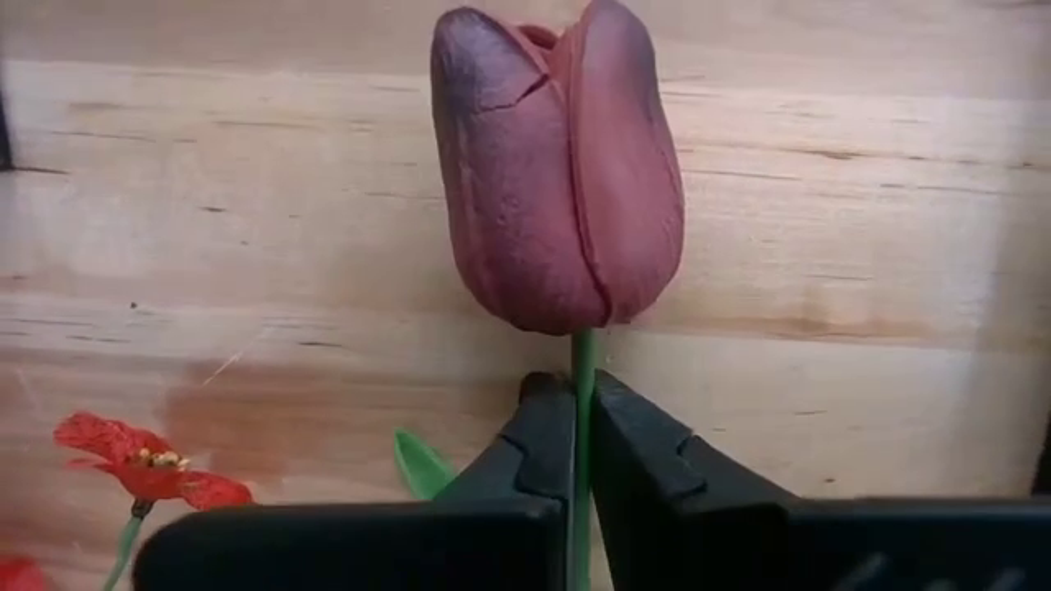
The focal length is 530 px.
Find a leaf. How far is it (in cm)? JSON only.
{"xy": [429, 473], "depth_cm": 10.7}
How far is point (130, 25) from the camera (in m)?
0.094
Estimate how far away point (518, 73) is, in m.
0.070
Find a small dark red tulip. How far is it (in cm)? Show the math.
Location: (555, 148)
Edges: (444, 181), (672, 147)
Size in the image = sqrt((672 - 444)^2 + (181 - 147)^2) = 231 px
Actual size: about 3.3 cm
Distance from the camera = focal length * actual size / size in the image = 530 * 3.3 / 231 = 7.6 cm
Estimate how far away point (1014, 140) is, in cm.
9.1
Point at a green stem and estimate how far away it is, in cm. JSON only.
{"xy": [588, 352], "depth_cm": 9.2}
